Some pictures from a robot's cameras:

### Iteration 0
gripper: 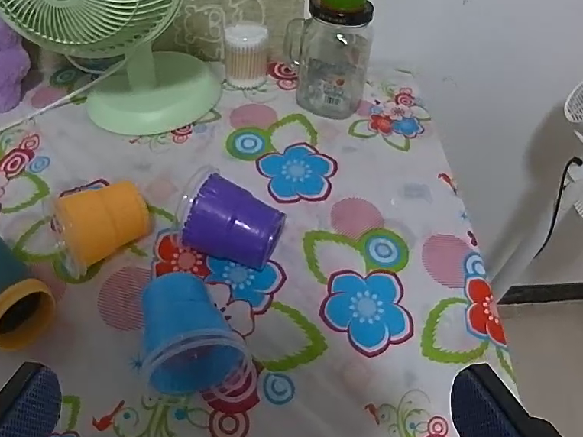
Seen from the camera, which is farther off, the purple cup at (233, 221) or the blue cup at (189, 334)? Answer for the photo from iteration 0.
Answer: the purple cup

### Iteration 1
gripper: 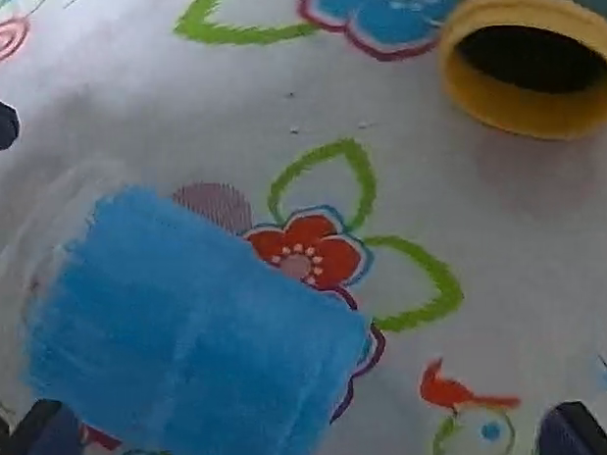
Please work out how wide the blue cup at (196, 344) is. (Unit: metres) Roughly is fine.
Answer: 0.07 meters

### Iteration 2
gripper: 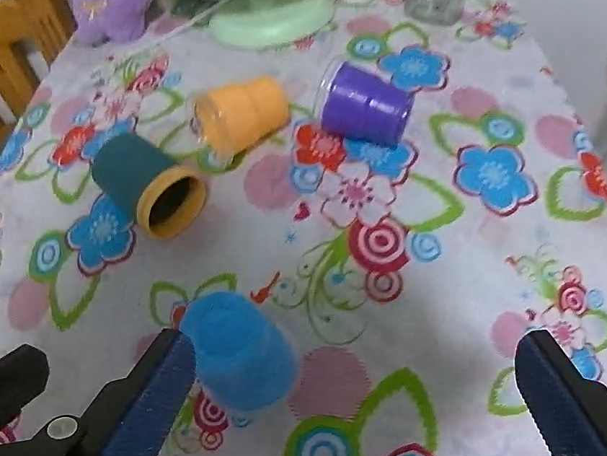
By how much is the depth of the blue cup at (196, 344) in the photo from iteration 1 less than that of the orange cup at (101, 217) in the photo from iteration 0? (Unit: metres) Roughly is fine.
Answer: 0.26 meters
